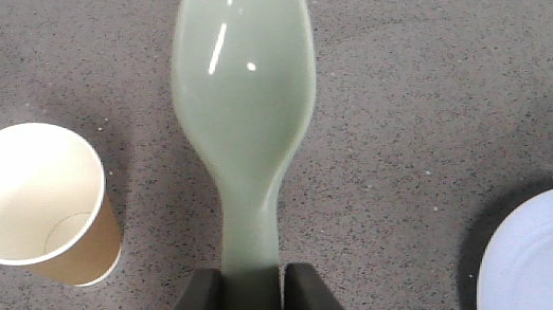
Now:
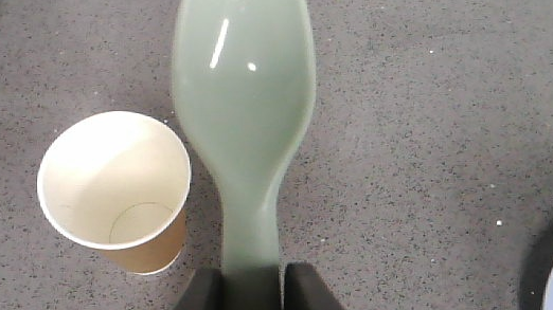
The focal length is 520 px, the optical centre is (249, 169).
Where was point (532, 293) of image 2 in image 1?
[470, 276]
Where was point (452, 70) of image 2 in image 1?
[386, 60]
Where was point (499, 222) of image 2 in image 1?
[435, 208]
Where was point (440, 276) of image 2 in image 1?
[379, 266]
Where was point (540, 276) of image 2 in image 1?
[477, 259]
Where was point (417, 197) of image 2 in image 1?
[355, 188]
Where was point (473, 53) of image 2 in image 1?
[405, 42]
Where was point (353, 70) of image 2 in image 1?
hidden
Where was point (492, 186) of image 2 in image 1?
[427, 173]
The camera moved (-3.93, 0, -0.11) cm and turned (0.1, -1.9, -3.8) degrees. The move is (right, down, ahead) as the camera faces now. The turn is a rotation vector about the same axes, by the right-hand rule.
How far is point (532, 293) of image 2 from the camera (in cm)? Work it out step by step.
In image 1: (470, 276)
Lens distortion: small
Corrected for the turn = (470, 276) rotated by (-0.1, 1.9, 3.8) degrees = (483, 294)
Disparity in x = 483 - 532 = -49 px
Pixels from centre = 483 - 249 = 234 px
Depth = (focal length × move right - pixels from centre × move ahead) / disparity = (520 × (-3.93) - 234 × (-0.11)) / (-49) = (-2043.6 - (-25.74)) / (-49) = -2017.86 / (-49) = 41.2 cm
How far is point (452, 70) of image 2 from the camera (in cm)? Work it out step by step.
In image 1: (386, 60)
Lens distortion: small
Corrected for the turn = (386, 60) rotated by (-0.1, 1.9, 3.8) degrees = (412, 70)
Disparity in x = 412 - 452 = -40 px
Pixels from centre = 412 - 249 = 163 px
Depth = (focal length × move right - pixels from centre × move ahead) / disparity = (520 × (-3.93) - 163 × (-0.11)) / (-40) = (-2043.6 - (-17.93)) / (-40) = -2025.67 / (-40) = 50.6 cm
